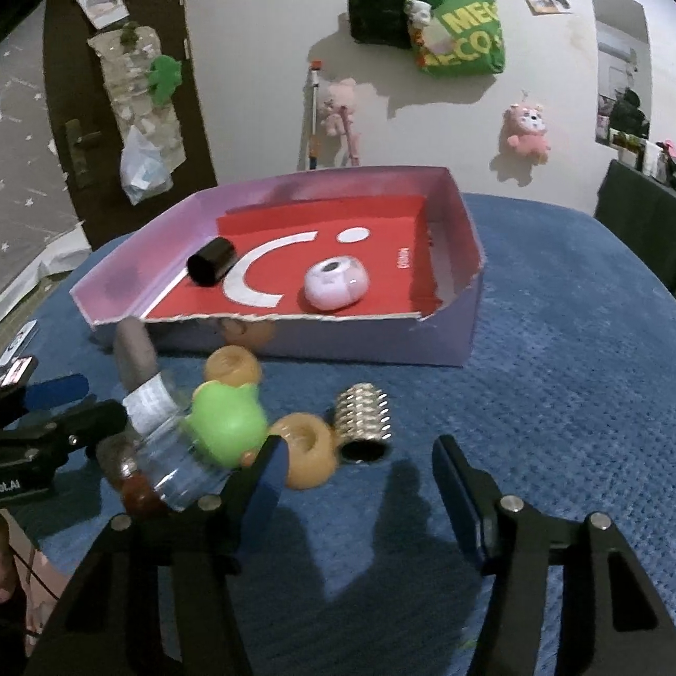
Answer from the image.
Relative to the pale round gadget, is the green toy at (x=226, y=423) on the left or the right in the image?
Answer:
left
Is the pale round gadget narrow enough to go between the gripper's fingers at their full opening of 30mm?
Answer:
no
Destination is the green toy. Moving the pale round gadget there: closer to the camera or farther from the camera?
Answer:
closer
